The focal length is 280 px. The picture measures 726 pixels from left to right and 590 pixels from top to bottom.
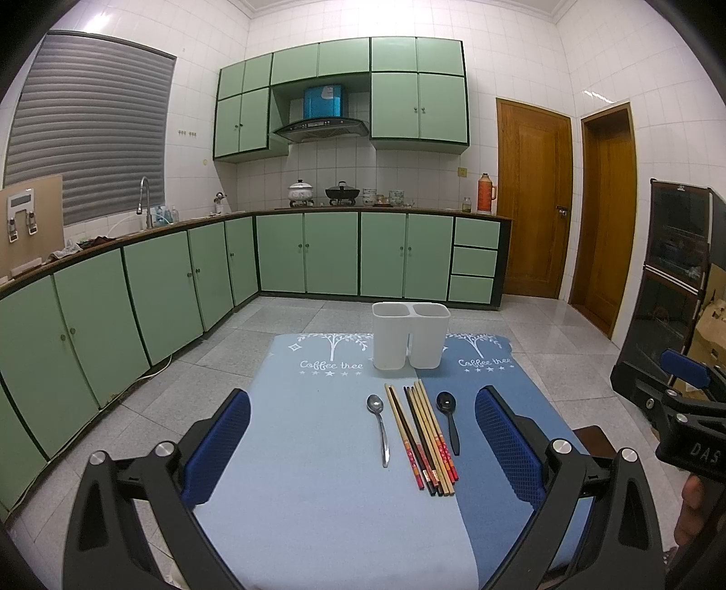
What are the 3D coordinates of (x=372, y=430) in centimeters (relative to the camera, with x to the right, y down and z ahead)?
(1.5, 19.0, 40.4)

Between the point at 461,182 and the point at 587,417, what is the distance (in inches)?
86.57

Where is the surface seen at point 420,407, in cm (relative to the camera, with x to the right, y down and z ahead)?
(9.9, 16.9, 44.7)

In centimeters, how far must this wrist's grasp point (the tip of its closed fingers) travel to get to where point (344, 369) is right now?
44.0

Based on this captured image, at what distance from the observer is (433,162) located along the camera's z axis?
228.6cm

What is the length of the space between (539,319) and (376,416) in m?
2.191

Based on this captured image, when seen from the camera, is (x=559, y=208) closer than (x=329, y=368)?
No

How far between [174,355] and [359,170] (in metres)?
2.210

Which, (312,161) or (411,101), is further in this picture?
(312,161)

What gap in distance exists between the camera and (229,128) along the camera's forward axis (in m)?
2.006

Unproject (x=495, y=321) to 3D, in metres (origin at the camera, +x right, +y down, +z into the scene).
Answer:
(1.032, 0.102, 1.988)

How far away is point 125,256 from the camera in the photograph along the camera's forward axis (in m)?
0.996

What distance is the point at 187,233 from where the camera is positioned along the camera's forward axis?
4.619 feet

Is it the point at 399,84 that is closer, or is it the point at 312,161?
the point at 399,84

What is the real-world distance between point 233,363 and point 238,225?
1160mm

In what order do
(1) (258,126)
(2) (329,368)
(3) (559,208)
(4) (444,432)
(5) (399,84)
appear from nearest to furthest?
(4) (444,432) → (2) (329,368) → (5) (399,84) → (1) (258,126) → (3) (559,208)

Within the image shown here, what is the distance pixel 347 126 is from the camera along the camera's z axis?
6.329 ft

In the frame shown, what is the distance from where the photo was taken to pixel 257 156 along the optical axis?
91.40 inches

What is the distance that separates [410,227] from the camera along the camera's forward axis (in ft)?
6.716

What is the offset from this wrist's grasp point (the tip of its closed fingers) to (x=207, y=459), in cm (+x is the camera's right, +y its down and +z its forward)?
(-5.1, 1.5, -5.9)

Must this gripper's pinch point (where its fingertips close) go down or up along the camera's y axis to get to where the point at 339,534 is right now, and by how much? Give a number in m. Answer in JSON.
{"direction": "down", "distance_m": 0.222}

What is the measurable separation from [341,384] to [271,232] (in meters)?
2.047

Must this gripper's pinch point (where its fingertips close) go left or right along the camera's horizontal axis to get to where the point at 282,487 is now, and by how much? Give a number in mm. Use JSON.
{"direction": "left", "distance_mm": 104}

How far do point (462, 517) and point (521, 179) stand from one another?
284.1cm

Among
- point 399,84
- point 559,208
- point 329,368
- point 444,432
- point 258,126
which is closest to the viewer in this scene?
point 444,432

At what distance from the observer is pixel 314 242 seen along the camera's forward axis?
7.272 feet

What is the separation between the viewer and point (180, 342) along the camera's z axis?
143.7cm
